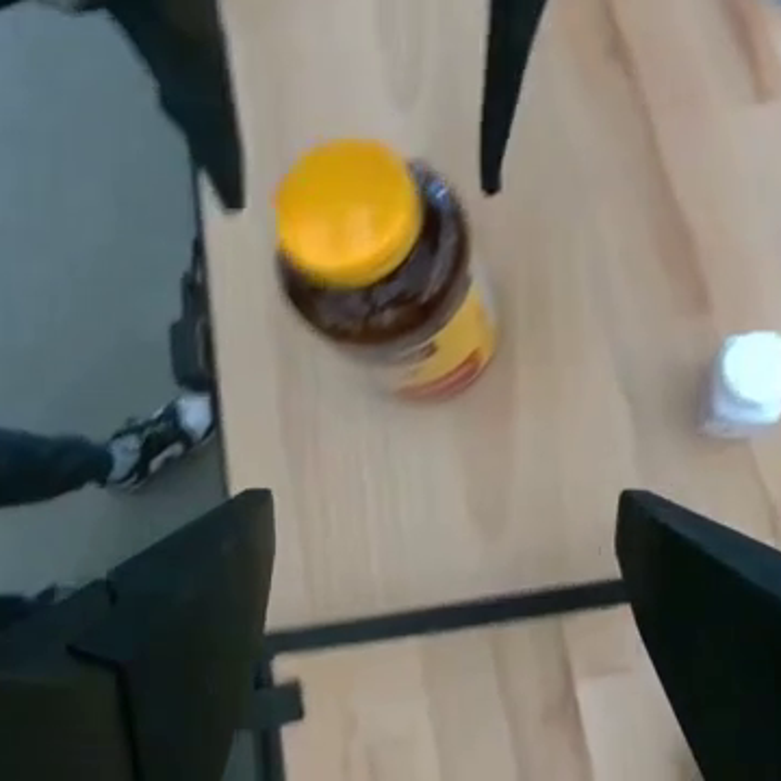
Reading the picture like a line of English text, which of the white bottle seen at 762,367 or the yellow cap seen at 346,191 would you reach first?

the yellow cap

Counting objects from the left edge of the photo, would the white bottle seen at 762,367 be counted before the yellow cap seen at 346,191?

no

